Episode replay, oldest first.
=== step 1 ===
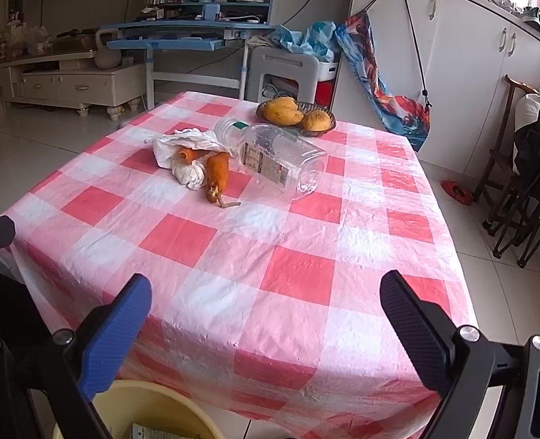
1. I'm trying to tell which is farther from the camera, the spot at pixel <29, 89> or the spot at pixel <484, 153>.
The spot at pixel <29, 89>.
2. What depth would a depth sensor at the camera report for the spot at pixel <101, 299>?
About 194 millimetres.
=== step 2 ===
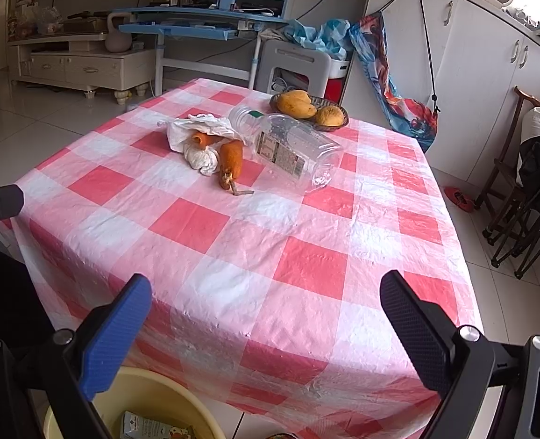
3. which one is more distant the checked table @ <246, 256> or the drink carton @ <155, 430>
The drink carton.
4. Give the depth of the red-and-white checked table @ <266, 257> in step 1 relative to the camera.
About 247 millimetres.
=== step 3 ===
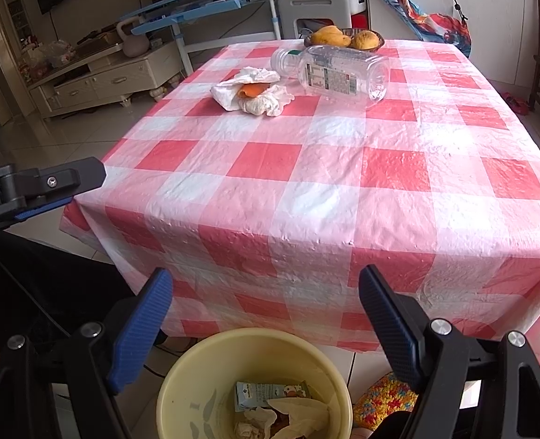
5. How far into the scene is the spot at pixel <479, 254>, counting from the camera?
About 150 millimetres.
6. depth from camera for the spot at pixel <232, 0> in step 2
About 946 millimetres.
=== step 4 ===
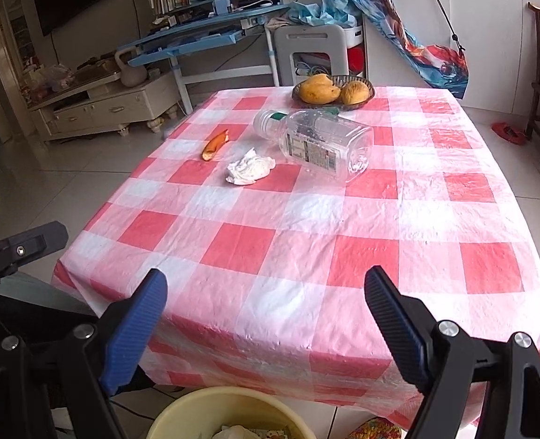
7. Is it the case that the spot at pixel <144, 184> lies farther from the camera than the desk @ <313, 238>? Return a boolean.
True
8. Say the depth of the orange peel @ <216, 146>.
About 387 millimetres.
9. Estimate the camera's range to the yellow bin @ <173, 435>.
About 300 millimetres.
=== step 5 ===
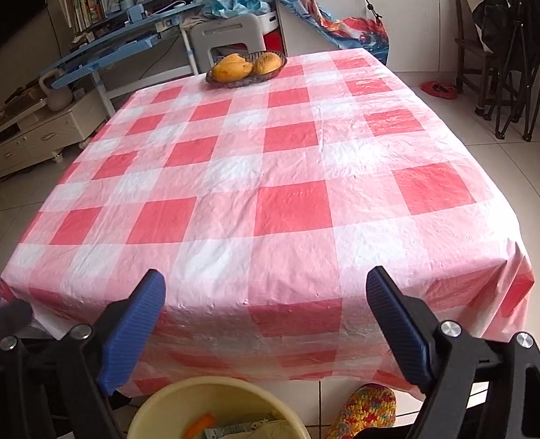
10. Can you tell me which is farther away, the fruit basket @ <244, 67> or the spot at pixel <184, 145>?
The fruit basket @ <244, 67>.
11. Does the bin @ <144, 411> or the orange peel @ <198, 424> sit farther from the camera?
The orange peel.
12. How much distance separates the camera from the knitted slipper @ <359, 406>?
About 385 millimetres.
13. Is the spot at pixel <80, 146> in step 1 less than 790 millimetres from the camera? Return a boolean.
False
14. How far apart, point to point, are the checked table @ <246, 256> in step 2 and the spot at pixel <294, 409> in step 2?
About 191 millimetres.
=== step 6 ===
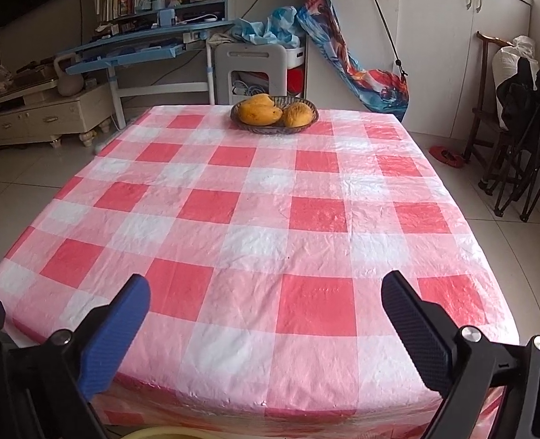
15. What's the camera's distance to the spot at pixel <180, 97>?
About 1472 millimetres.
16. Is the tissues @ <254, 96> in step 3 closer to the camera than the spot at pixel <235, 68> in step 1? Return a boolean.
True
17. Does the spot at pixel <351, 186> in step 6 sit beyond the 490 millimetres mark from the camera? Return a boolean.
False
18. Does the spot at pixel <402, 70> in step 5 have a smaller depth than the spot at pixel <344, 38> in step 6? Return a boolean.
False
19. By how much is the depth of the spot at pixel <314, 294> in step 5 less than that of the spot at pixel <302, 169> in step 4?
166 millimetres.
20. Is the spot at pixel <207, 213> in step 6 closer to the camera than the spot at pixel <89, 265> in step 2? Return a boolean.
False
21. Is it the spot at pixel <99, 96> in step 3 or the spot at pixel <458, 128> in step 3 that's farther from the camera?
The spot at pixel <99, 96> in step 3.
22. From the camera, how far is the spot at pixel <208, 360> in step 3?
About 331 millimetres.
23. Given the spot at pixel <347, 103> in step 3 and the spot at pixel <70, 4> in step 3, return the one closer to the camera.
The spot at pixel <347, 103> in step 3.
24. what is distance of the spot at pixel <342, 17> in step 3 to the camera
About 950 millimetres.
